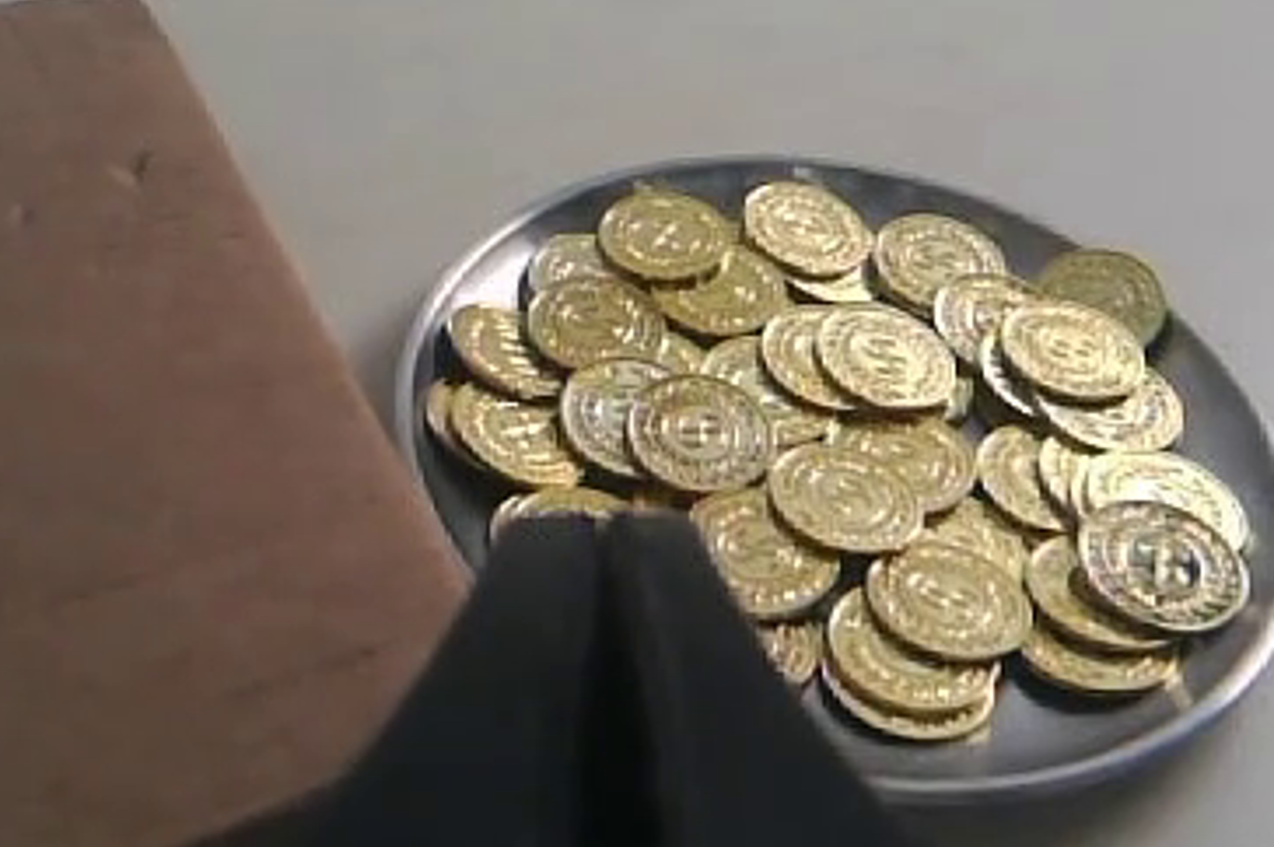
grip width for the gold coin seen at (701,435): 33 mm.
depth of the gold coin seen at (701,435): 390 mm.
